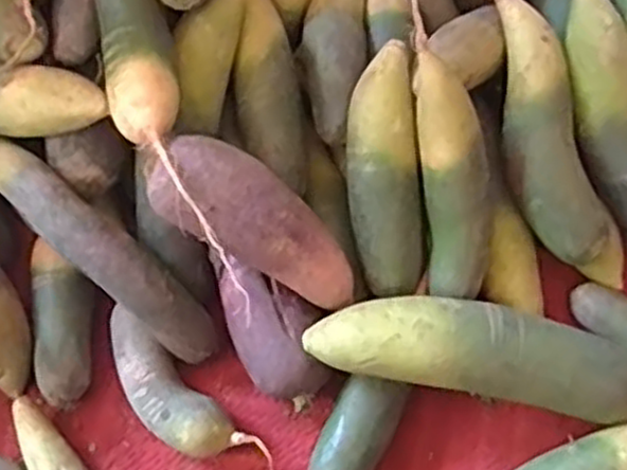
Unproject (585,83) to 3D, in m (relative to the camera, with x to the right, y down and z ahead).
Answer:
(0.224, -0.125, 0.673)

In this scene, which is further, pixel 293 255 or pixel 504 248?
pixel 504 248

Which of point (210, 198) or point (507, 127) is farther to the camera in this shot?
point (507, 127)

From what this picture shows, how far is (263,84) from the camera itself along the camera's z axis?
26.90 inches

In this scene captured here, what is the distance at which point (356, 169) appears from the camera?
0.66m

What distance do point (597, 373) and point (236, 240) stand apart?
0.981 feet

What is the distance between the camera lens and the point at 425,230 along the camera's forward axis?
26.04 inches

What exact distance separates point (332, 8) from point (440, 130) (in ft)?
0.53

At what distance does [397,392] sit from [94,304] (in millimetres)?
268

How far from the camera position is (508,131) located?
67.9 centimetres

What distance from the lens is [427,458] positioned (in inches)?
27.50

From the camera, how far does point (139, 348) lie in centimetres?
67.4

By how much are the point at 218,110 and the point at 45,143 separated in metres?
0.15

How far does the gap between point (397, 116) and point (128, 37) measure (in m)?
0.22

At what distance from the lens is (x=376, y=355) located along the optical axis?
2.023 ft

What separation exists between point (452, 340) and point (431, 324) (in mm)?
20

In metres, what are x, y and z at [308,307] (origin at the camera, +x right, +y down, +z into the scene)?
(-0.004, 0.059, 0.662)

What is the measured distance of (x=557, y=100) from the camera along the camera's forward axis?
66.0cm

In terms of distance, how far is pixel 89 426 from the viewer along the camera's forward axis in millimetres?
691

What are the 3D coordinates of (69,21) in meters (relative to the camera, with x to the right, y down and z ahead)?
(-0.200, -0.174, 0.659)
